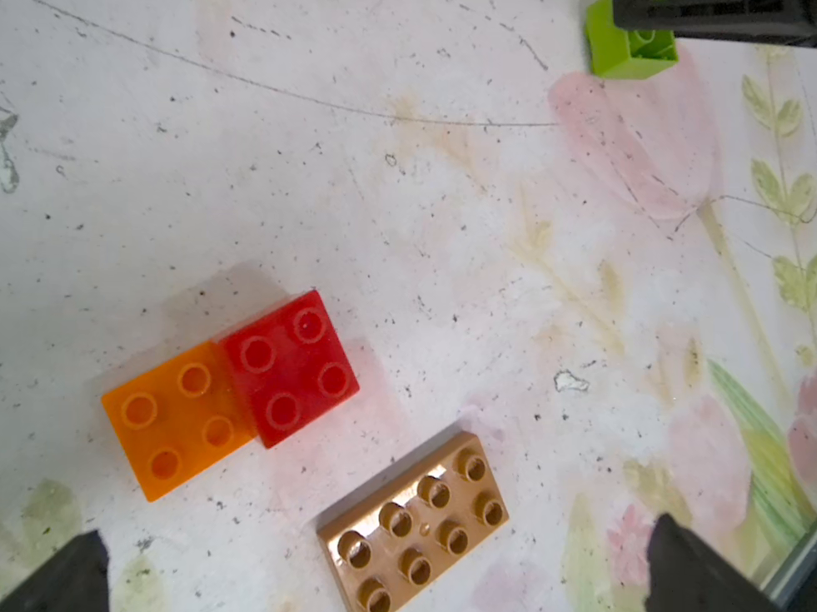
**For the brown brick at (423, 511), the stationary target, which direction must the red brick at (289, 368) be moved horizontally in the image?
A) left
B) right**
B)

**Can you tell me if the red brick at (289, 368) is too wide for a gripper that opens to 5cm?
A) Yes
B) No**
B)

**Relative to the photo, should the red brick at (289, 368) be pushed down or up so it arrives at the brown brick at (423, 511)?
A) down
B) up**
A)

